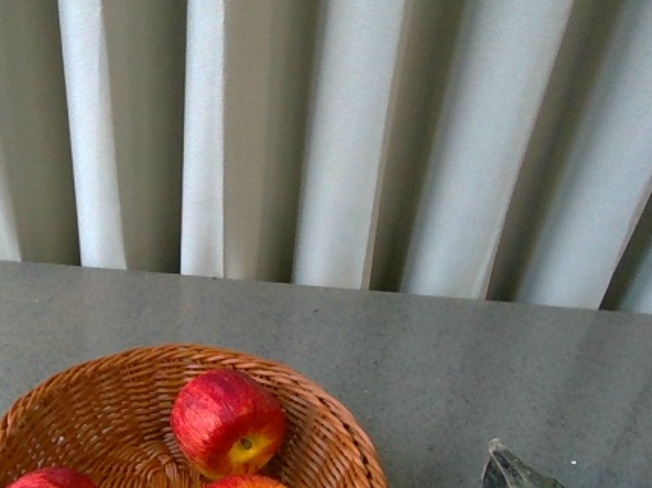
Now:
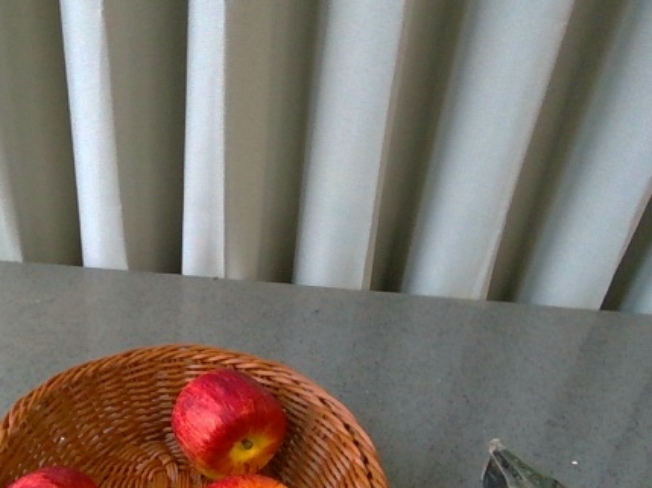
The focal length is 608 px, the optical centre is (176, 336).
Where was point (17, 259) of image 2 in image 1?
[15, 258]
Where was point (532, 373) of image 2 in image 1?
[531, 372]
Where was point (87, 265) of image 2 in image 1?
[85, 264]
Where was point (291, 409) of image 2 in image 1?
[290, 409]
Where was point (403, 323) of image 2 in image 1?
[402, 322]
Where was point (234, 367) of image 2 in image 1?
[233, 366]
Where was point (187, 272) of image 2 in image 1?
[186, 272]
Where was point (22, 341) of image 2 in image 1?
[20, 341]
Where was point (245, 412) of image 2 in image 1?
[244, 412]
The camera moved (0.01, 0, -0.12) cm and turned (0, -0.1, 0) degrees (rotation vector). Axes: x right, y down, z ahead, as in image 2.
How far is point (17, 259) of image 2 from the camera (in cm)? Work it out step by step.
Same point in image 1: (15, 258)
Lens distortion: small
Corrected for the turn = (15, 258) rotated by (0, 0.1, 0) degrees = (16, 258)
Disparity in x = 16 − 17 = -1 px, too small to triangulate
Estimated depth ≈ 72.3 cm
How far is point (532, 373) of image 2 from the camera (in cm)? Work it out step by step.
Same point in image 1: (531, 372)
Lens distortion: small
Corrected for the turn = (531, 372) rotated by (0, 0.1, 0) degrees = (532, 372)
Disparity in y = 372 − 373 = -1 px, too small to triangulate
Estimated depth ≈ 54.8 cm
